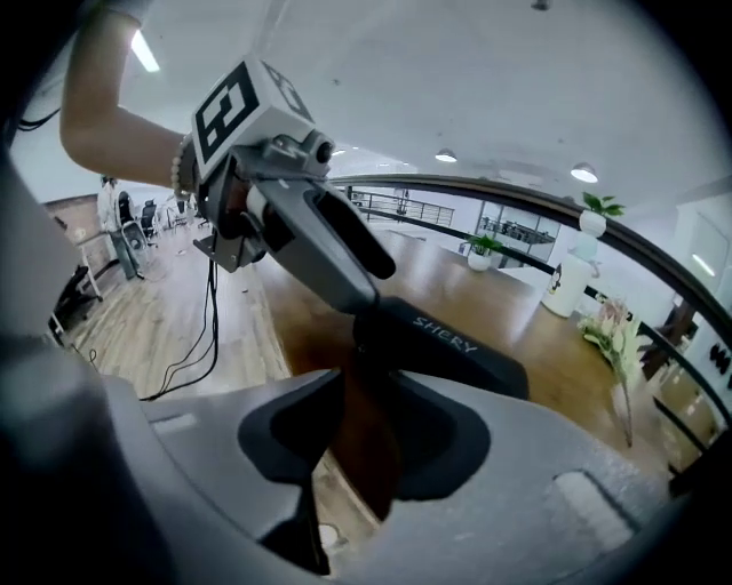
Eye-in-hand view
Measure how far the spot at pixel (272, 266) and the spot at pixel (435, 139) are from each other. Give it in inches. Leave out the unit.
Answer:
189.6
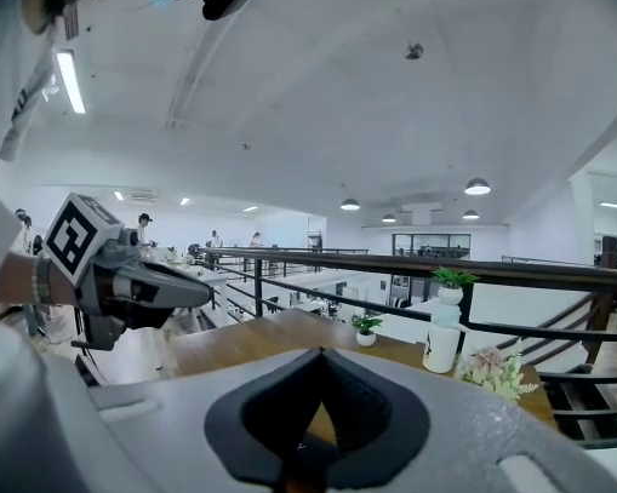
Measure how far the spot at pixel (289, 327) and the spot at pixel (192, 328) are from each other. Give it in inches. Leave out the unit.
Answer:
79.5
